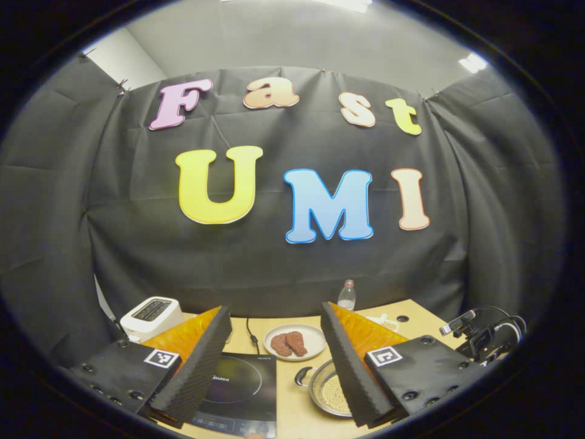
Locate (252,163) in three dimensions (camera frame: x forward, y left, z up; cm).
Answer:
(69.6, 14.7, 24.2)

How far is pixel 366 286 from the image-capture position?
0.751m

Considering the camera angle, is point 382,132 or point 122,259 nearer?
point 122,259

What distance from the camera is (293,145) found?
0.724 metres

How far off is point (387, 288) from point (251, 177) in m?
0.790

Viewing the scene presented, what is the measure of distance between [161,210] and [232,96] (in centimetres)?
65.4

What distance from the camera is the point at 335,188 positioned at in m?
0.750

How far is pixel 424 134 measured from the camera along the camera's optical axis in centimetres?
78.6

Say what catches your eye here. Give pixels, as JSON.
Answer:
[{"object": "pot", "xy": [329, 390]}, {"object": "cooktop", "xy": [238, 390]}]

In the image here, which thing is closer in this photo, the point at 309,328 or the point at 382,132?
the point at 309,328

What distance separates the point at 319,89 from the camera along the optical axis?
739 mm

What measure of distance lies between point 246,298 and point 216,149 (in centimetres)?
69.0

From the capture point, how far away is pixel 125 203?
23.79 inches

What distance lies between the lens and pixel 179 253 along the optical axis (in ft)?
2.164

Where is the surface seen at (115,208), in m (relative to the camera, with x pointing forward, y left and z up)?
(0.594, 0.776, 0.057)

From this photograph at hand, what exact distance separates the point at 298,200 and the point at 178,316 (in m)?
0.644

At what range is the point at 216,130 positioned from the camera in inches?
26.82
